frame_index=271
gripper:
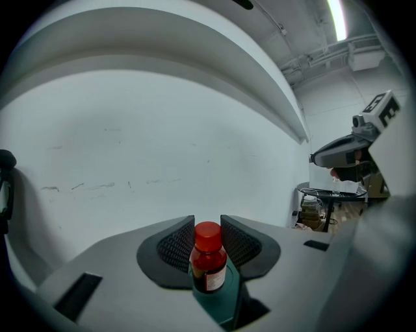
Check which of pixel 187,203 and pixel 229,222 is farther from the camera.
Pixel 187,203
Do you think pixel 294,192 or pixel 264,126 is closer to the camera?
Pixel 264,126
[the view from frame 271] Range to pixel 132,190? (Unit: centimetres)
18.9 cm
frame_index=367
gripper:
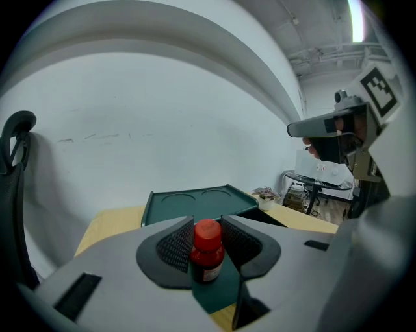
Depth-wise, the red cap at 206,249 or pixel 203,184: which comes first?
The red cap at 206,249
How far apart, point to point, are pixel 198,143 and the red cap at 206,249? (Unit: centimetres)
36.0 cm
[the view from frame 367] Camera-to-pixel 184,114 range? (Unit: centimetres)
34.3 cm
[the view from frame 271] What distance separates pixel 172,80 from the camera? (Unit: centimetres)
25.2 cm
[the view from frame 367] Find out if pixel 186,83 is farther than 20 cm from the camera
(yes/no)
Yes
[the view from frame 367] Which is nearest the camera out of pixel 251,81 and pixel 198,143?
Pixel 198,143
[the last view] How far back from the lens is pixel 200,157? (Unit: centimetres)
40.7 cm
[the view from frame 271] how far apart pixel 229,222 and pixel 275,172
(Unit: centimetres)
64.9 cm
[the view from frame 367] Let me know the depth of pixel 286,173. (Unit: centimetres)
85.4 cm
